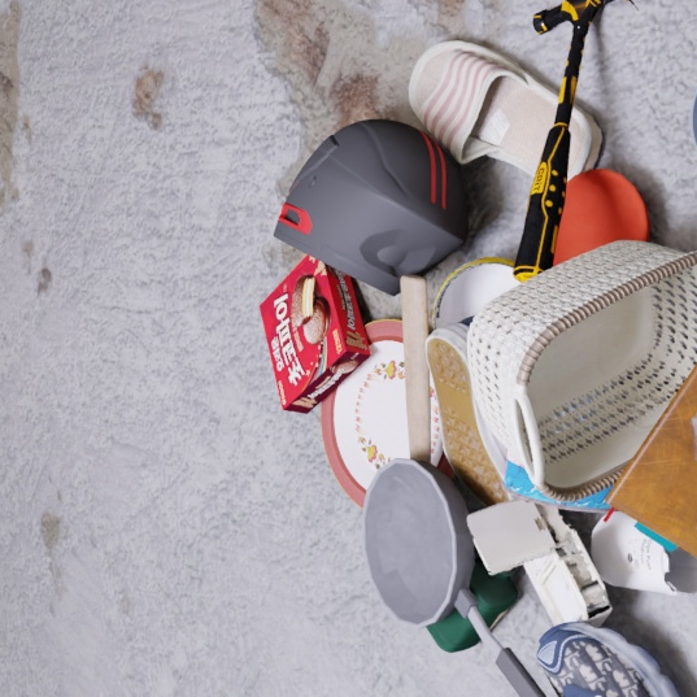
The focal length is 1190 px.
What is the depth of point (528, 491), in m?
1.117
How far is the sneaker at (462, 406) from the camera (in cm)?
120.3
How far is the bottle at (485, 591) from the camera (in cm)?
126.7
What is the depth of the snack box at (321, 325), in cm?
141.6
